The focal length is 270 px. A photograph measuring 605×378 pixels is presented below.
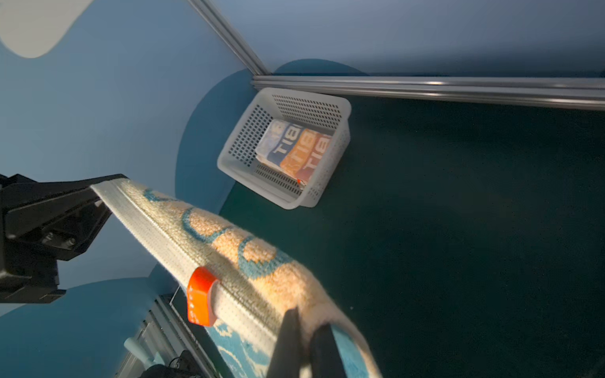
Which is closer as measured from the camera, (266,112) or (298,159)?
(298,159)

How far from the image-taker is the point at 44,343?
25.93 inches

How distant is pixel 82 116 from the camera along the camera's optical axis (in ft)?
1.979

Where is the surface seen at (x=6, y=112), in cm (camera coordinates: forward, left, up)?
(52.3, 60.1, 14.5)

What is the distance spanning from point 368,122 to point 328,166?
6.33 inches

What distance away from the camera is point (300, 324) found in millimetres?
86

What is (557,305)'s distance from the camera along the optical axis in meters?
0.371

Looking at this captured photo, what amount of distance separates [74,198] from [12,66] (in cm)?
55.4

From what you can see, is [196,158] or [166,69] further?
[196,158]

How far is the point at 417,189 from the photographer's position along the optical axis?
53.3 centimetres

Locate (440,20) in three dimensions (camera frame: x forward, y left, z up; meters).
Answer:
(0.428, -0.227, 0.260)

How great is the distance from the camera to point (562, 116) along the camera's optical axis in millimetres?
448

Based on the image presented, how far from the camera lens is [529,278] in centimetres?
39.6

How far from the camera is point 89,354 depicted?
736mm

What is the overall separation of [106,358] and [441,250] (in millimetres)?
920

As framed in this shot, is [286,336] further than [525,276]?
No

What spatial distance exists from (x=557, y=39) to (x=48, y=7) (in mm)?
908
